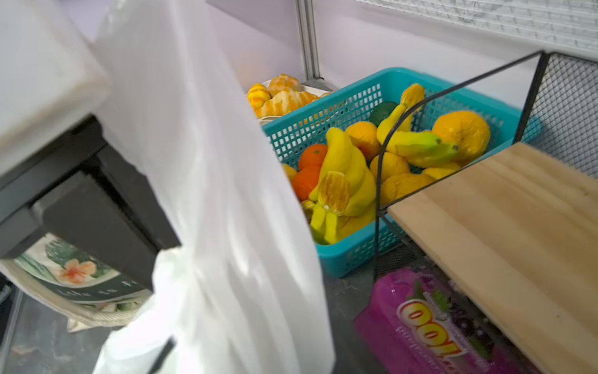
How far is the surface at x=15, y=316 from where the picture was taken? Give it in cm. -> 45.8 centimetres.
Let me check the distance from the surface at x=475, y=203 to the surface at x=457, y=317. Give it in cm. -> 10.2 centimetres.
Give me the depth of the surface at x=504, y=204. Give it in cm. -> 28.5 centimetres.
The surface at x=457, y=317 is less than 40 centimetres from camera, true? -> Yes.
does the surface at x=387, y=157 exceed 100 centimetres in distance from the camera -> No.
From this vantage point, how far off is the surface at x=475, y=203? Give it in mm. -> 287 millimetres.
